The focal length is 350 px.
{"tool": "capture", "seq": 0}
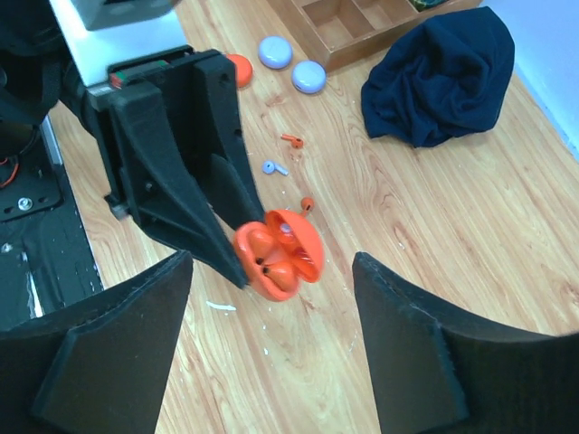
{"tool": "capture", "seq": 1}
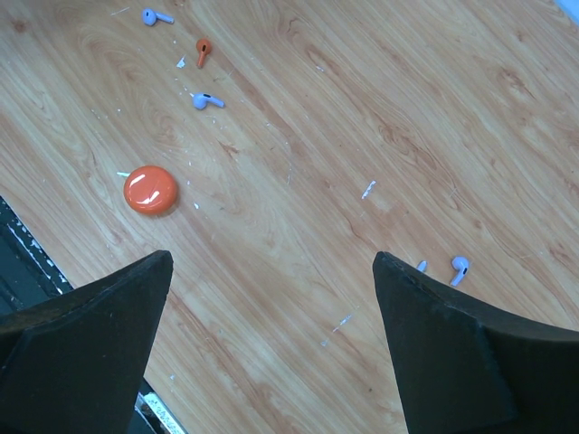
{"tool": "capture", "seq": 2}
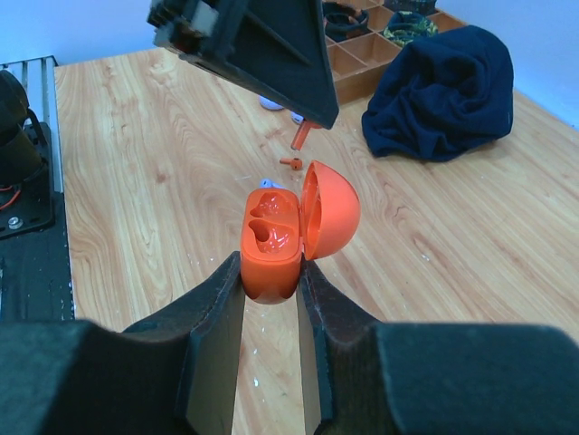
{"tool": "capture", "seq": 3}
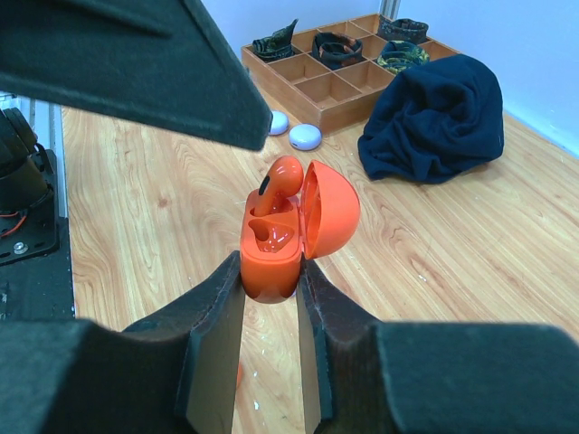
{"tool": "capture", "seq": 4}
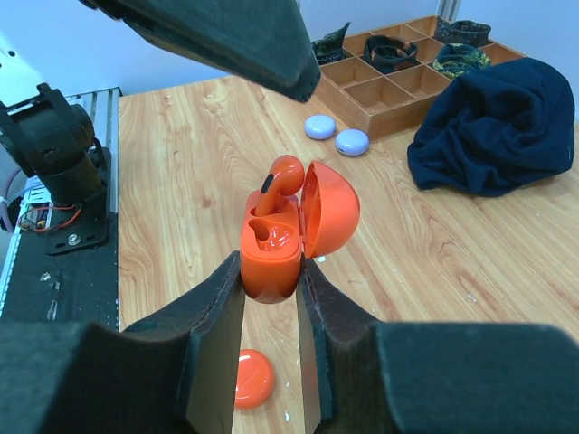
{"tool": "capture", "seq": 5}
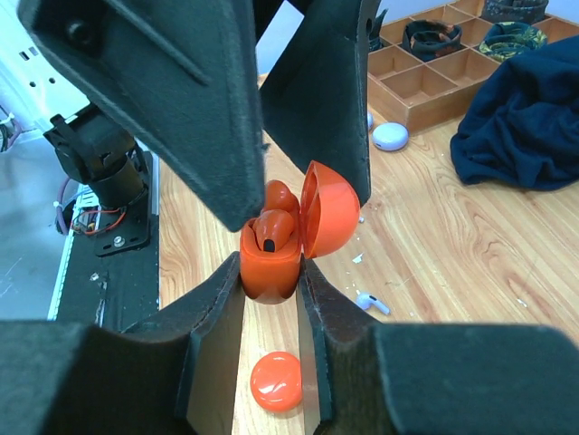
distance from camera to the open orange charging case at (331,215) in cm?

10.8

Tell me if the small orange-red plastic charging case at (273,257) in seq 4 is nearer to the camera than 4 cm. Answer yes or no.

no

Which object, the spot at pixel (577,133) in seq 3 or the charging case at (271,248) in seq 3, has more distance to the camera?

spot at pixel (577,133) in seq 3

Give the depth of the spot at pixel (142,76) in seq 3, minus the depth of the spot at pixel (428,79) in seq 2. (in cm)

-37.7

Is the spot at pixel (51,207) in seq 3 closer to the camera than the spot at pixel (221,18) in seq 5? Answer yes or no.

no

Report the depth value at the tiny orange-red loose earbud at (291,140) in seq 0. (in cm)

48.0

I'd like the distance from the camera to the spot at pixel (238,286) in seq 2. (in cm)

11.9

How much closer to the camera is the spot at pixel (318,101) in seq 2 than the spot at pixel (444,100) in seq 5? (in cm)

31.0

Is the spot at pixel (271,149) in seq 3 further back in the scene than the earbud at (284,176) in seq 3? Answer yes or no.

yes

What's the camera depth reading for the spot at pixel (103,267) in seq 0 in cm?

39.4

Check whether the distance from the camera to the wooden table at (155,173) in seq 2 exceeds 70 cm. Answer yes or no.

no

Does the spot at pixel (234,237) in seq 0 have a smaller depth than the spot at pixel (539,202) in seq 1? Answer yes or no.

yes

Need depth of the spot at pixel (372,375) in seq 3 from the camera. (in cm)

3.8

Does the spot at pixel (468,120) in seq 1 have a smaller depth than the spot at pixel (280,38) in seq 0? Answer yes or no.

yes

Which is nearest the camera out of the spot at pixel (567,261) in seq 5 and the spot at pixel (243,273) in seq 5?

spot at pixel (243,273) in seq 5

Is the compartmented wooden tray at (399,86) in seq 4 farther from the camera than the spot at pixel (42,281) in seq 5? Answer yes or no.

yes

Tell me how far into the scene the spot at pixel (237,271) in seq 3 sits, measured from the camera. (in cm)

12.0

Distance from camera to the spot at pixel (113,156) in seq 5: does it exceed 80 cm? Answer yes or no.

no

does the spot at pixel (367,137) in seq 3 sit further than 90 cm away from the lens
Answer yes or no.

no

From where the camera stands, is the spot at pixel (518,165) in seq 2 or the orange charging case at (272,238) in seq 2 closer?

orange charging case at (272,238) in seq 2

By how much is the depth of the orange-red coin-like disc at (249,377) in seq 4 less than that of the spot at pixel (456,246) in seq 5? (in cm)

8.3

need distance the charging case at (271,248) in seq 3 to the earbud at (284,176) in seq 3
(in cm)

2.7

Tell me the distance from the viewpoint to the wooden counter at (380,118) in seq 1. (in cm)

41.5

